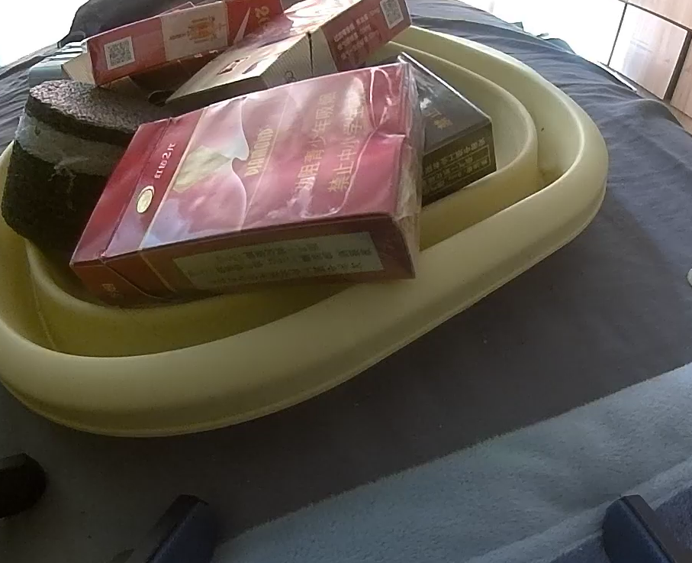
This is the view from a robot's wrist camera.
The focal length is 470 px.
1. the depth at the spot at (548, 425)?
about 13.1 cm
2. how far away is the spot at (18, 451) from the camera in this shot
about 13.3 cm
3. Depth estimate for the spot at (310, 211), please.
about 10.3 cm
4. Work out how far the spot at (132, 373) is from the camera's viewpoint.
about 10.2 cm
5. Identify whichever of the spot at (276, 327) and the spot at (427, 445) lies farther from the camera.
the spot at (427, 445)
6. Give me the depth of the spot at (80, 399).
about 10.0 cm
